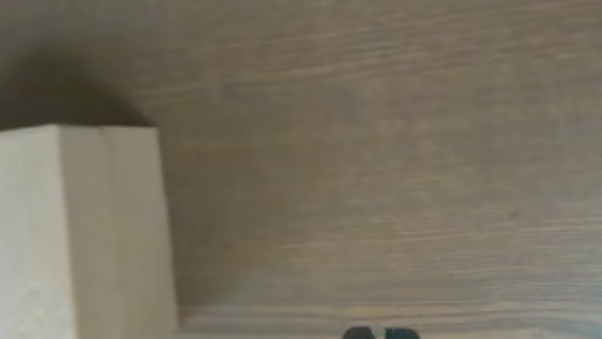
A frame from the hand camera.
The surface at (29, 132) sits 37 cm from the camera.
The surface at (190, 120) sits 45 cm from the camera.
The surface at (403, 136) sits 40 cm from the camera.
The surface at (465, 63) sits 39 cm from the camera.
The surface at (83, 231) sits 37 cm from the camera.
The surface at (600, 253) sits 37 cm from the camera.
